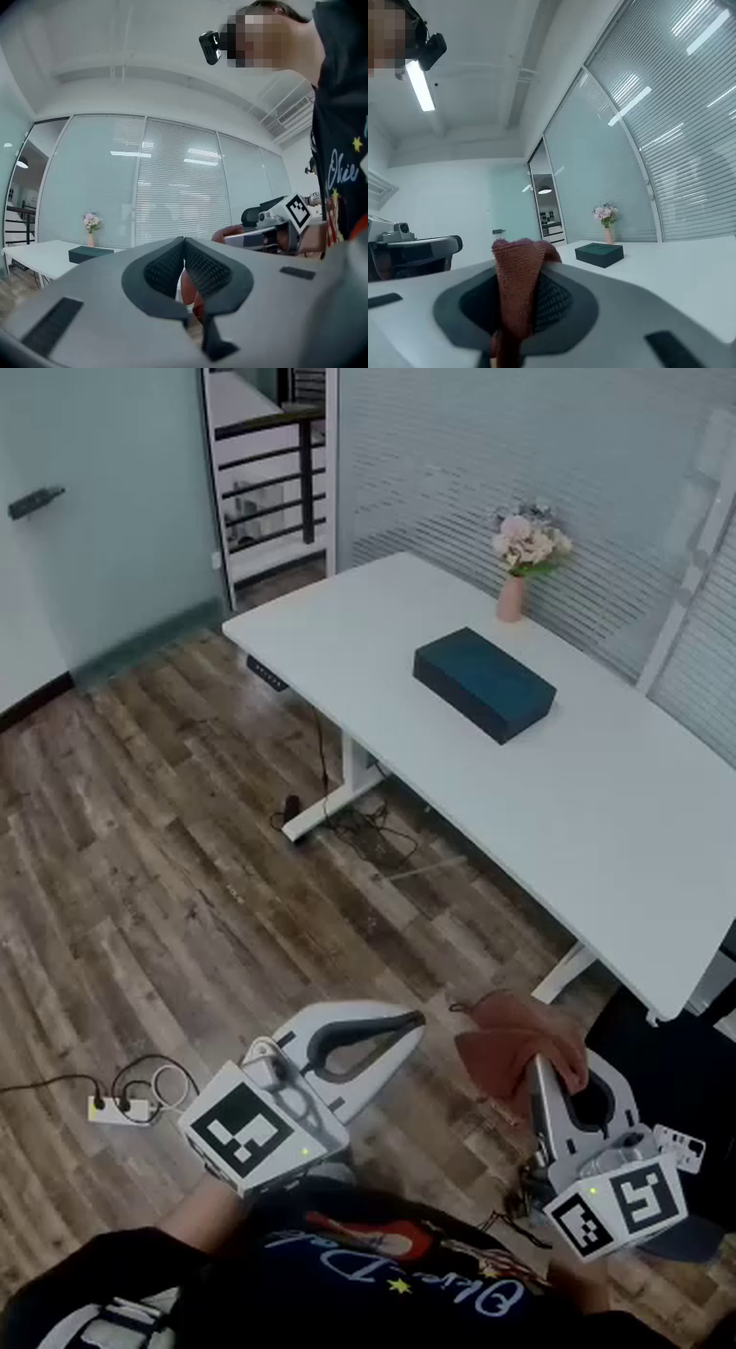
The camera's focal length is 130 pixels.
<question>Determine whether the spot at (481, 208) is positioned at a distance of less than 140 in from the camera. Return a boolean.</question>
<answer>true</answer>
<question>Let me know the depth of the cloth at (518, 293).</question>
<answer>2.6 in</answer>
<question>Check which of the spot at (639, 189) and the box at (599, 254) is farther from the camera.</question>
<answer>the spot at (639, 189)</answer>
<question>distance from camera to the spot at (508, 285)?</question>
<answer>2.5 in</answer>
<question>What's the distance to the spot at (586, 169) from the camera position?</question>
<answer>50.2 in</answer>
